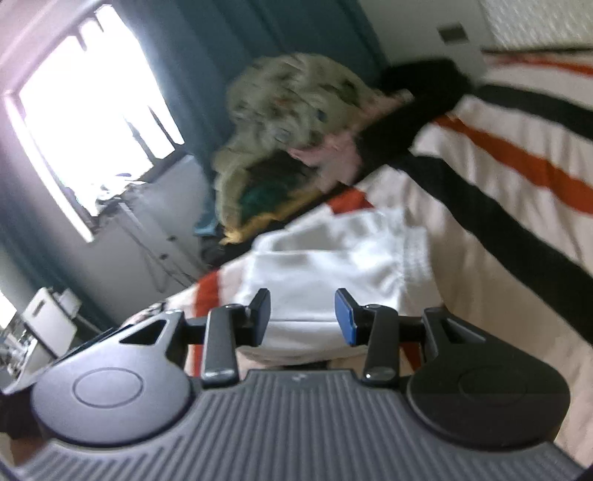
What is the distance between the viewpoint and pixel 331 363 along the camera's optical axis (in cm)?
36.0

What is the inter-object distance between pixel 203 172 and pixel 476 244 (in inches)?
58.08

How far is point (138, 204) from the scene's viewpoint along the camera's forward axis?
151.1 cm

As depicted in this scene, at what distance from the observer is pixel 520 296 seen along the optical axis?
272 mm

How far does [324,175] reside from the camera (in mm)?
1185

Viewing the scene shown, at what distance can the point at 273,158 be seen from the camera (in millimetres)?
1271

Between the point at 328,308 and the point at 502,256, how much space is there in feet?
0.892

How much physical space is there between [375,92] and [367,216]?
1201 mm

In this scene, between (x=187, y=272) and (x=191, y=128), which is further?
(x=187, y=272)

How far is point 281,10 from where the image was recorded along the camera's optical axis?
4.185 ft

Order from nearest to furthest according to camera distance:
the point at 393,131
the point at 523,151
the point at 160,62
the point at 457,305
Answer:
the point at 457,305 → the point at 523,151 → the point at 393,131 → the point at 160,62

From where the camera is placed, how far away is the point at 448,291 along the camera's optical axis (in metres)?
0.349

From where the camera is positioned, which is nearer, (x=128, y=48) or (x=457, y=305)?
(x=457, y=305)

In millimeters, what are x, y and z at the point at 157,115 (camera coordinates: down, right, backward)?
(-763, -953, -1525)

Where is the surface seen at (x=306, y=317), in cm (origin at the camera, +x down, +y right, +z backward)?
(12.1, 0.6, -37.0)

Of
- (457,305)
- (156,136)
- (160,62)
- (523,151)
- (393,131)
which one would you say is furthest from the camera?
(156,136)

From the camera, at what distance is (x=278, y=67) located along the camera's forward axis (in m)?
1.109

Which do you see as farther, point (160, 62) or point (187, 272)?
point (187, 272)

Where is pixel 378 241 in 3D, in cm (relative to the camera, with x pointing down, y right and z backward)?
(1.6, 10.7, -37.7)

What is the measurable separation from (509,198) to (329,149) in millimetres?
891

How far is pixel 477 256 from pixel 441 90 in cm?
101.1

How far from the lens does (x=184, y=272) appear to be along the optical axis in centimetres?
166.3

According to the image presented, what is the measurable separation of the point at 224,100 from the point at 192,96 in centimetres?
19.2
